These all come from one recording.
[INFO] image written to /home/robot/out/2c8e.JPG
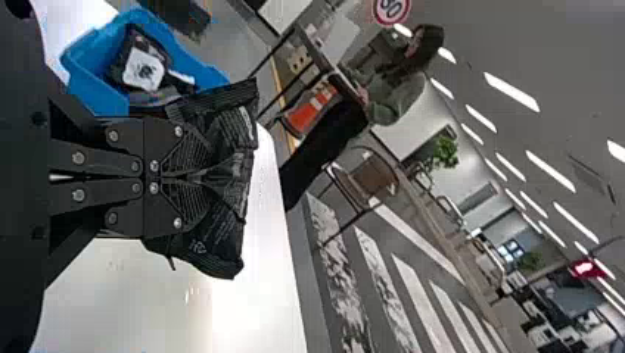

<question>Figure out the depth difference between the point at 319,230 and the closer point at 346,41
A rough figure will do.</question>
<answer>0.8 metres</answer>
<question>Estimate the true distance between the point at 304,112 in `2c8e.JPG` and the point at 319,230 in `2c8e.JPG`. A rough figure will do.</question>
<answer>1.4 metres</answer>
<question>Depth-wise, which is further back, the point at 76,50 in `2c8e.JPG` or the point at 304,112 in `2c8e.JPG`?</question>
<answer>The point at 304,112 in `2c8e.JPG`</answer>
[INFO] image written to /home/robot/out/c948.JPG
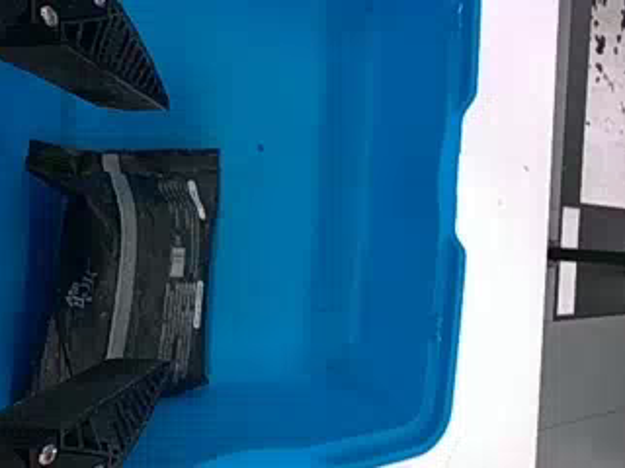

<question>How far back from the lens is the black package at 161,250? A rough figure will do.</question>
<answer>0.2 metres</answer>
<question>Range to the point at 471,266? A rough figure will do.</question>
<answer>0.3 metres</answer>
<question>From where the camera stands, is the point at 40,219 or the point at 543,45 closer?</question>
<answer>The point at 40,219</answer>
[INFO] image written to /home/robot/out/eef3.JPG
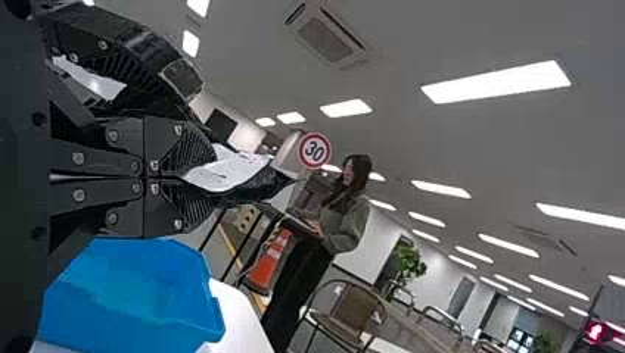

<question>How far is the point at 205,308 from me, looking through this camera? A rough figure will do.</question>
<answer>0.5 metres</answer>
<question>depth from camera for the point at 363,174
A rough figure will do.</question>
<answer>2.2 metres</answer>
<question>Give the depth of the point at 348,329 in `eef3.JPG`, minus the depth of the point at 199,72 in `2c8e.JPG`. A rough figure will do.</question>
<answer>1.8 metres</answer>
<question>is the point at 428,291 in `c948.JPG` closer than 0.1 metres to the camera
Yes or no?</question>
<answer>No</answer>
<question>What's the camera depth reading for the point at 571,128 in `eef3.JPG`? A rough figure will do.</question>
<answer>2.5 metres</answer>
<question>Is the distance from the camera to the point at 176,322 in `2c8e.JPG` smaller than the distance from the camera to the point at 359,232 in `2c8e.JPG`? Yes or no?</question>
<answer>Yes</answer>
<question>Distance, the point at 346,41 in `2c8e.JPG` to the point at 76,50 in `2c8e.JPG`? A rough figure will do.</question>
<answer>1.6 metres</answer>
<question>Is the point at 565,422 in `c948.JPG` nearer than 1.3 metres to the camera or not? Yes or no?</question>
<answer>No</answer>
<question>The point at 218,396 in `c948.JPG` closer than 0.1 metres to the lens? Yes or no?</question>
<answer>No</answer>
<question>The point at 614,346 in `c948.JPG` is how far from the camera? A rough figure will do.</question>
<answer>1.7 metres</answer>
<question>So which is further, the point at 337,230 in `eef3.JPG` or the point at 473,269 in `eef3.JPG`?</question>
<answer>The point at 473,269 in `eef3.JPG`</answer>
